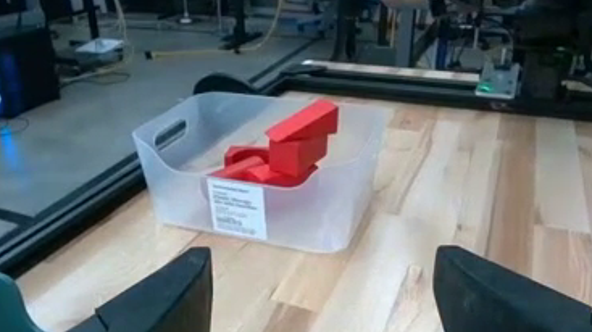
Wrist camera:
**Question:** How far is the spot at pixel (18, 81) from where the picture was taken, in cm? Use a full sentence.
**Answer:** Measured from the camera, the spot at pixel (18, 81) is 344.1 cm away.

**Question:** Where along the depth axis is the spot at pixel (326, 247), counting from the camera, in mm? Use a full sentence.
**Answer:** The spot at pixel (326, 247) sits 405 mm from the camera.

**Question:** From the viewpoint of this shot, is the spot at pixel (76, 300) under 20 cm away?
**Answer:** no

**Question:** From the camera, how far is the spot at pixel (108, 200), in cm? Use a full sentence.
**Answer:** Relative to the camera, the spot at pixel (108, 200) sits at a depth of 47.0 cm.

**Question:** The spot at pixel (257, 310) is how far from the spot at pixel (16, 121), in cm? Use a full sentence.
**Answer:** The spot at pixel (257, 310) lies at a distance from the spot at pixel (16, 121) of about 350.0 cm.

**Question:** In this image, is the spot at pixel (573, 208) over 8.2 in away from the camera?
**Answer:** yes

